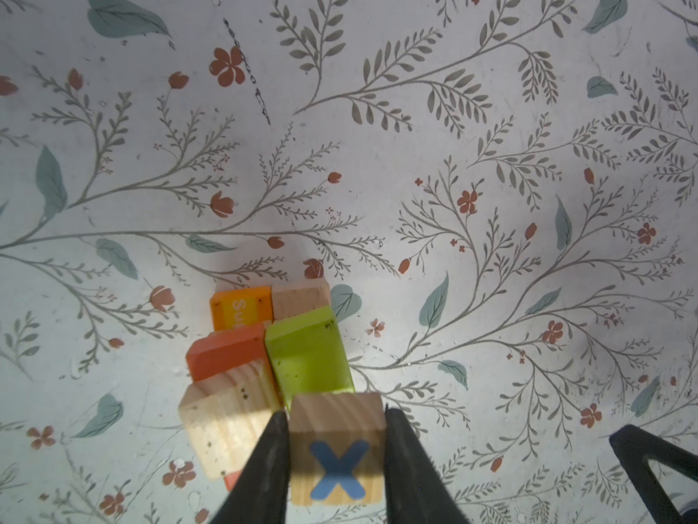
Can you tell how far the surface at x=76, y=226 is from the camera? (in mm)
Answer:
about 133 millimeters
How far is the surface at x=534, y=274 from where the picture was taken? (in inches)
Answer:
about 7.6 inches
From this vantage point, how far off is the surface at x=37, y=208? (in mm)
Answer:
about 129 millimeters
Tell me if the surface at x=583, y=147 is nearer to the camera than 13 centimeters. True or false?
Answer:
false
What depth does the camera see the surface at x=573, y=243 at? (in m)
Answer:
about 0.196 meters
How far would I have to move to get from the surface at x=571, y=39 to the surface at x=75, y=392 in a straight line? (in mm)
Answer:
about 323 millimeters
